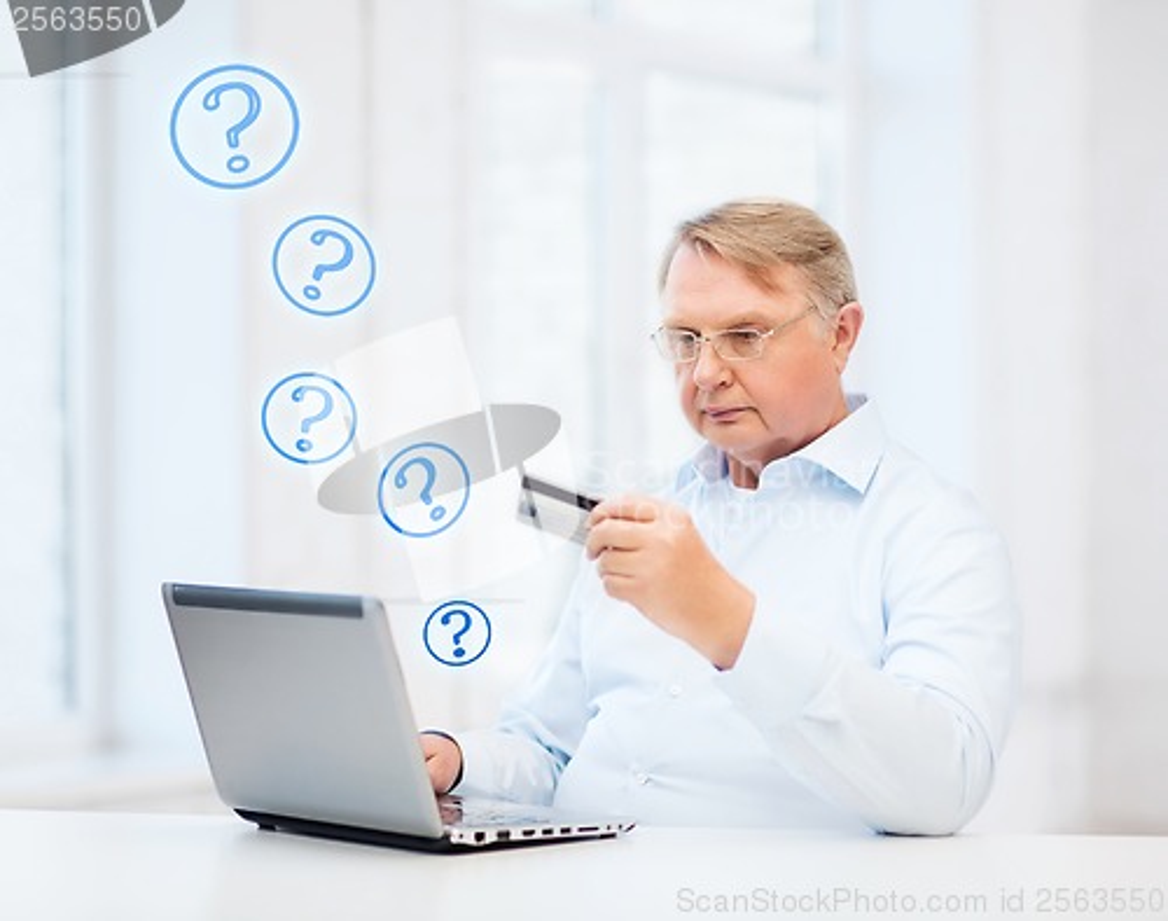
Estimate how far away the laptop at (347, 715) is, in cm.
244.3
